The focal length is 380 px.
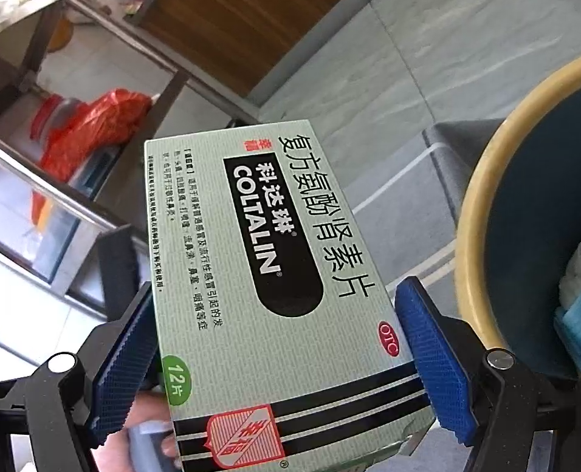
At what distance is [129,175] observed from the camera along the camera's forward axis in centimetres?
62.8

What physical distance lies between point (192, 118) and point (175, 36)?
19.38 inches

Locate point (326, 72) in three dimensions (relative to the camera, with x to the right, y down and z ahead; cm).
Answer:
(14.1, -62.9, 135.1)

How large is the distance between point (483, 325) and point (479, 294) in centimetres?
2.2

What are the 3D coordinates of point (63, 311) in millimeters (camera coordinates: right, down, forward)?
(-539, 197, 770)

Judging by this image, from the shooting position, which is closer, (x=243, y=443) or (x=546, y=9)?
(x=243, y=443)

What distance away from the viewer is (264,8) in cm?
141.6

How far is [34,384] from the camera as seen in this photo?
0.216ft

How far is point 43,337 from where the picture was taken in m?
0.704

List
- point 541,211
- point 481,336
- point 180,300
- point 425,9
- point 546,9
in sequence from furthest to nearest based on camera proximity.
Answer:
point 425,9 → point 546,9 → point 541,211 → point 481,336 → point 180,300

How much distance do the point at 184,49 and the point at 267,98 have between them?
0.484m

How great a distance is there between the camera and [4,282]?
2.229 feet

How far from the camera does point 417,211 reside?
0.327m

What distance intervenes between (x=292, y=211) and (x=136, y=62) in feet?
5.173

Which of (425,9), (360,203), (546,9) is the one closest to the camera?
(360,203)

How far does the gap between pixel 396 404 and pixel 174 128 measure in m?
1.378

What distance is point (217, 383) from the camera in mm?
92

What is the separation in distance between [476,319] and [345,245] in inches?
5.08

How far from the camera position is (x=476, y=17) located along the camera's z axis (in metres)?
0.737

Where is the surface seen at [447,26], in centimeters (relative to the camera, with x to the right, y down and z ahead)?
(42.7, -54.6, 82.3)

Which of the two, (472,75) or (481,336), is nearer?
(481,336)

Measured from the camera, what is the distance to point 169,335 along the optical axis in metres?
0.097

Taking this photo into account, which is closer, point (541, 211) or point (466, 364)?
point (466, 364)
